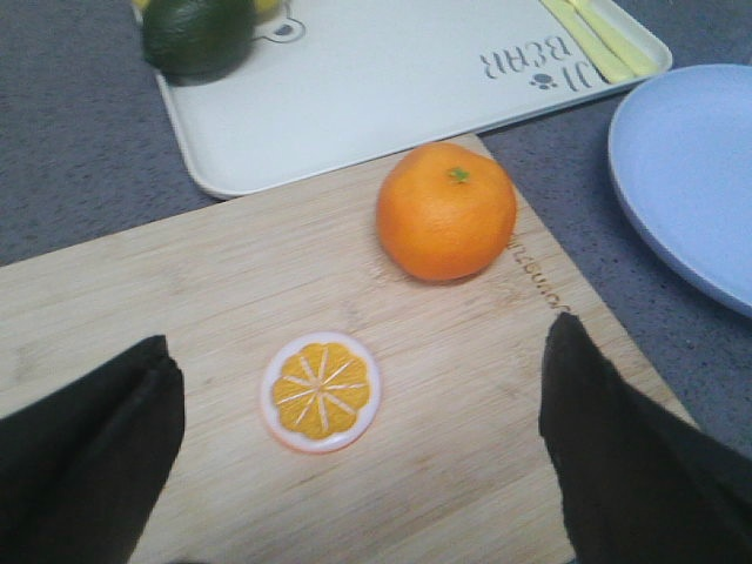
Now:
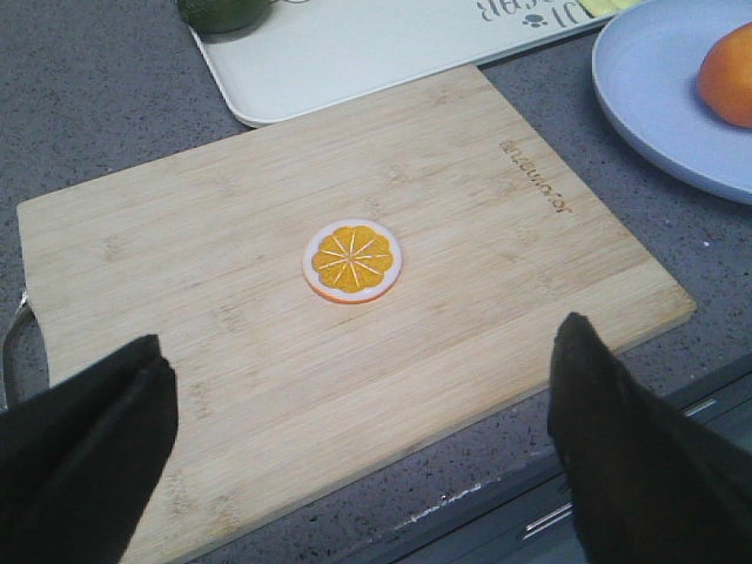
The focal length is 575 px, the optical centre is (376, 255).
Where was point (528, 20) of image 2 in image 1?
[536, 80]
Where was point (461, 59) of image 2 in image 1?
[460, 126]
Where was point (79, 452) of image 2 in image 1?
on the gripper
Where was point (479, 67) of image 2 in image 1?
[480, 135]
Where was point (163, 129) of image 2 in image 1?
[110, 193]
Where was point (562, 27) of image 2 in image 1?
[573, 91]
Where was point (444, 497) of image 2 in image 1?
out of view
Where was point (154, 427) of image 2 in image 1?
on the gripper
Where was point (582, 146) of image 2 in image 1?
[595, 241]
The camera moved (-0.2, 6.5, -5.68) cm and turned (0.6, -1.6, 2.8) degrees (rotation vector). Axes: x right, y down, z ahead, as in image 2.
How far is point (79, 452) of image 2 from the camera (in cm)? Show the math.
Match in image 1: it moves with the camera, so can't triangulate
Depth by eye ≈ 7.5 cm
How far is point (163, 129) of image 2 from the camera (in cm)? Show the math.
Match in image 1: (110, 193)
Lens distortion: small
With the camera's turn undone = (110, 193) rotated by (-0.6, 1.6, -2.8) degrees = (127, 212)
Disparity in y = 212 − 129 = 83 px
Pixels from centre = 212 − 255 = -43 px
Depth = (focal length × move down − pixels from centre × move ahead) / disparity = (575 × 6.5 − (-43) × (-5.68)) / 83 = (3737.5 − 244.24) / 83 = 3493.26 / 83 = 42.1 cm
